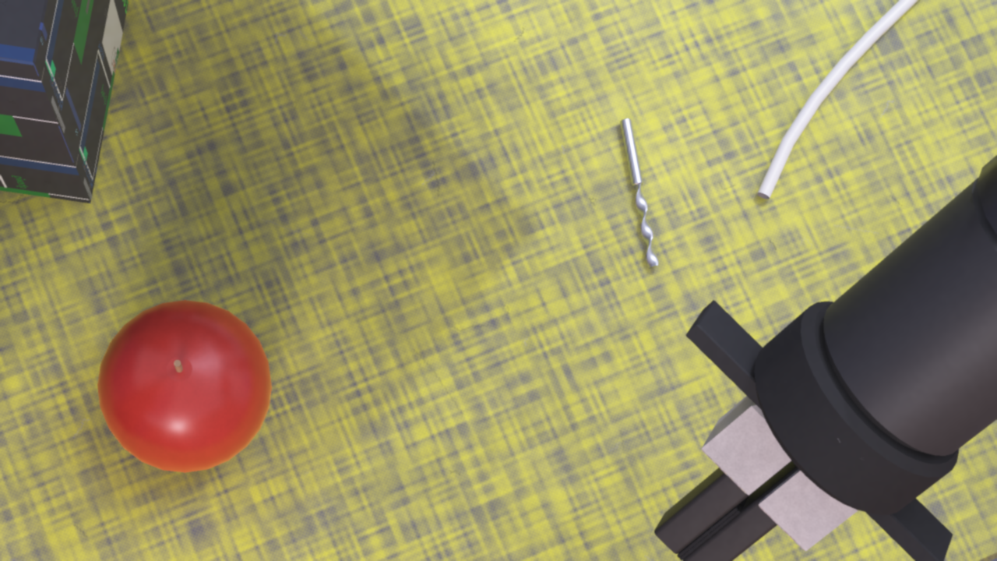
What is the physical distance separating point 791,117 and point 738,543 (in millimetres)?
271

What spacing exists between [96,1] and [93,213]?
0.096 metres

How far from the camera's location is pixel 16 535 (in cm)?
80.5

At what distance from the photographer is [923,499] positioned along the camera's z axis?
835mm

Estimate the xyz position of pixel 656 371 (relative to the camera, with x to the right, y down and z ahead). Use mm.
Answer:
(64, 37, 841)

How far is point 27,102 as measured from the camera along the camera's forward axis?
72.5 cm

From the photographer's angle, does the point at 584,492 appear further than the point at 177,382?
Yes

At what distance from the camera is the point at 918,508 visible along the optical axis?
2.098 ft

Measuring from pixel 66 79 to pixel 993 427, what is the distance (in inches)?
15.50

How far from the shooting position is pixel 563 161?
0.860 metres

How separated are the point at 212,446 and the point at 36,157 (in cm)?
12.9

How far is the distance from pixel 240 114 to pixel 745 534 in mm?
312

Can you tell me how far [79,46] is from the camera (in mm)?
764

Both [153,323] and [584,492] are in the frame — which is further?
[584,492]

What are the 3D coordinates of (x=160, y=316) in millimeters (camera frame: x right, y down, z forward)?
(-127, 14, 777)

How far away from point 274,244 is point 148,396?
104 mm

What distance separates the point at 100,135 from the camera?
0.841 meters

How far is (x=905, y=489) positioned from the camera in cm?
60.7

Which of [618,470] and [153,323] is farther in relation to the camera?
[618,470]

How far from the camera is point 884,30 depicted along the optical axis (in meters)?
0.881

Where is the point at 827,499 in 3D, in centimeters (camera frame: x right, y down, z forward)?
(10.0, 6.7, 63.2)
